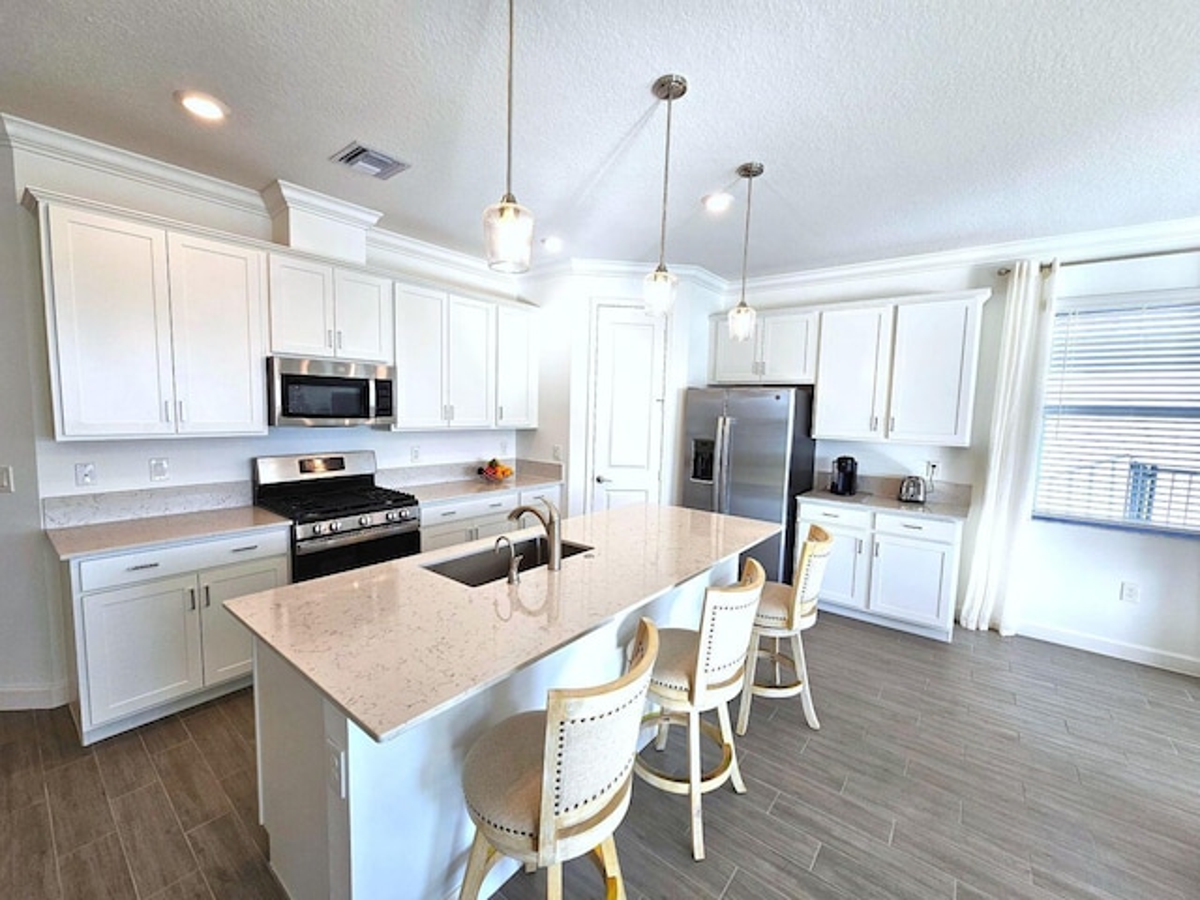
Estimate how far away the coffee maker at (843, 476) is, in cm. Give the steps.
Endpoints: (845, 455), (842, 496)
Real size: about 33.5 cm
Size in pixels = sqrt((845 - 842)^2 + (496 - 455)^2) = 41 px
Focal length: about 500 px
Distance from the camera = focal length * real size / size in pixels = 500 * 33.5 / 41 = 408.5 cm
